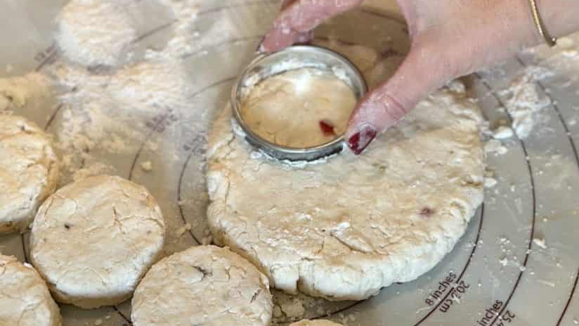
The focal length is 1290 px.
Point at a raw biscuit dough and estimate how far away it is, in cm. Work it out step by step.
Position in the image: (352, 201)
Edges: (213, 232), (481, 173)
Apparent size = √((481 - 213)² + (232 - 173)²) = 274 px
True size ≈ 14.8 cm
Distance from the camera = focal length · true size / apparent size = 1290 · 14.8 / 274 = 69.7 cm
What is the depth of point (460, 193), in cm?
70.5
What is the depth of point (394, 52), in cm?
78.4
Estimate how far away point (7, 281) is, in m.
0.650
